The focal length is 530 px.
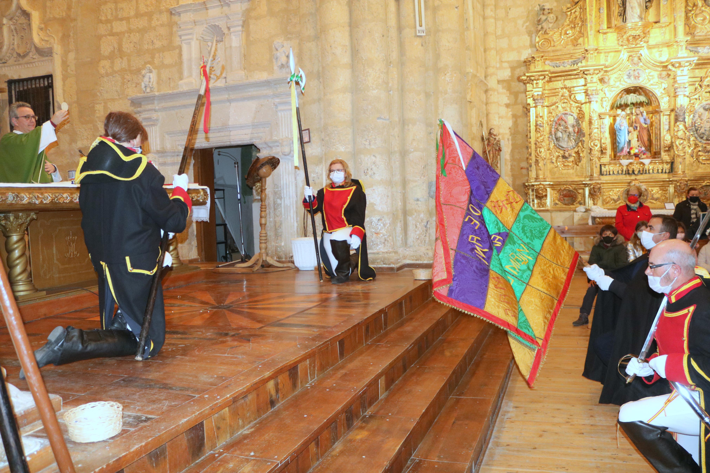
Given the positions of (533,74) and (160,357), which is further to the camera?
(533,74)

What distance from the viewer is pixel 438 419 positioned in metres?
3.71

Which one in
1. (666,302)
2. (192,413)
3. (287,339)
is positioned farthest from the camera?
(287,339)

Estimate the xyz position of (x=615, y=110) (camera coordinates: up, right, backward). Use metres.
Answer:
(2.74, 5.67, -11.62)

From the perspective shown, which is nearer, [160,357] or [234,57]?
[160,357]

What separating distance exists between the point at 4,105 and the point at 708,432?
11902 millimetres

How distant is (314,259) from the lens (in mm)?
7359

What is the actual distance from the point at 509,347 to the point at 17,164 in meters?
5.37

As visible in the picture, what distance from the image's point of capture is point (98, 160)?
3002mm

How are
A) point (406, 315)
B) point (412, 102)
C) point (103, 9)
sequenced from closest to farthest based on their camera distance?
point (406, 315)
point (412, 102)
point (103, 9)

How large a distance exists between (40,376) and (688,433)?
2.98m

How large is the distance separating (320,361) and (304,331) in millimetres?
391

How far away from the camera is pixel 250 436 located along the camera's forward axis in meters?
2.59

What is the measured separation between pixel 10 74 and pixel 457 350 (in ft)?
32.9

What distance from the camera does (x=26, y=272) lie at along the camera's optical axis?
4633 mm

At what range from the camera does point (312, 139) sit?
821cm

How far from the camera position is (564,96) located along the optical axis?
11633mm

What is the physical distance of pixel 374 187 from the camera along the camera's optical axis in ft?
24.6

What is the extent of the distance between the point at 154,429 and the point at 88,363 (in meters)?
1.27

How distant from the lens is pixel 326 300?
5.09 meters

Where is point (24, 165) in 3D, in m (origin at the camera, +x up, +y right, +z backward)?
(0.70, -3.27, -5.29)

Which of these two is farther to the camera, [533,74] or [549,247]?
[533,74]

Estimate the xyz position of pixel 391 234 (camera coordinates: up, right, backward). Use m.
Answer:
(0.02, 0.51, -7.55)
